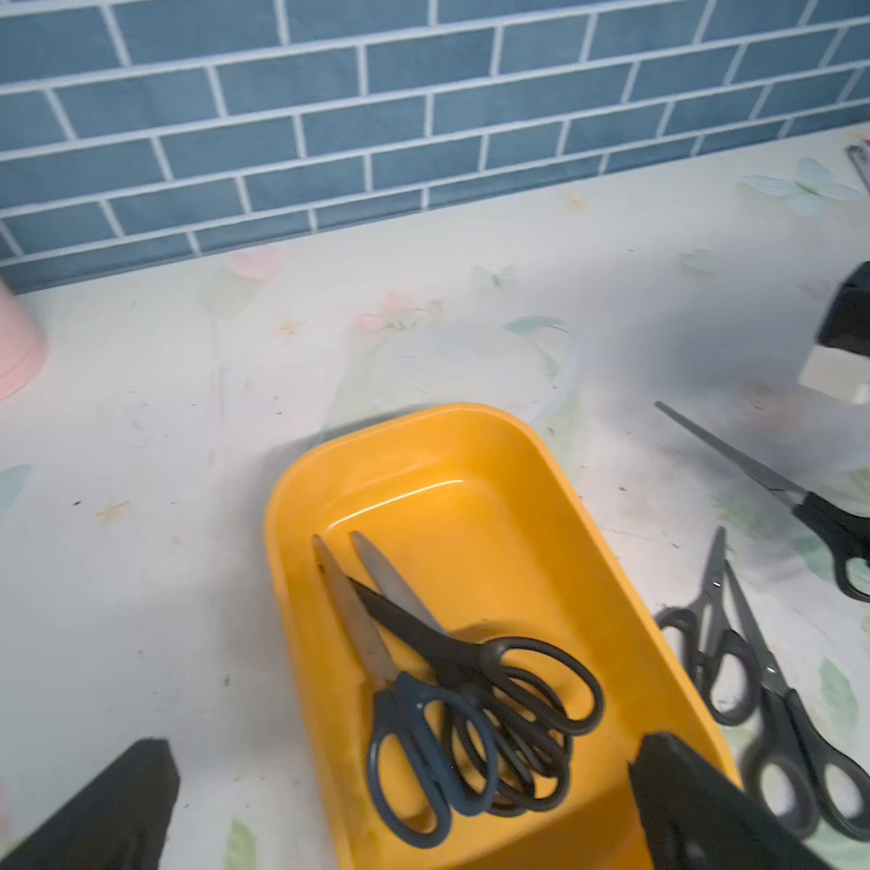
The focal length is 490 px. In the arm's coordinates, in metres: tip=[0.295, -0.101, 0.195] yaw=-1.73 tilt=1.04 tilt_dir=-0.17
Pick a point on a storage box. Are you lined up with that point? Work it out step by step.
Storage box: pixel (476, 466)
Spot straight below the gripper: (399, 780)
Offset right in the image ≈ 0.052 m
Offset up in the image ≈ 0.168 m
Image right, in the arm's axes = (cos(yaw), sin(yaw)) = (cos(-1.73), sin(-1.73)) = (-0.159, -0.987)
Image up, in the arm's axes = (-sin(yaw), cos(yaw)) = (0.987, -0.159)
Move = offset right × image right + offset up × image up = 0.052 × (-0.159, -0.987) + 0.168 × (0.987, -0.159) = (0.158, -0.078) m
New position = tip + move = (0.295, -0.101) + (0.158, -0.078) = (0.453, -0.179) m
Distance to move = √(0.158² + (-0.078)²) = 0.176 m
Lined up (within 0.02 m)? 0.176 ≥ 0.02, so no
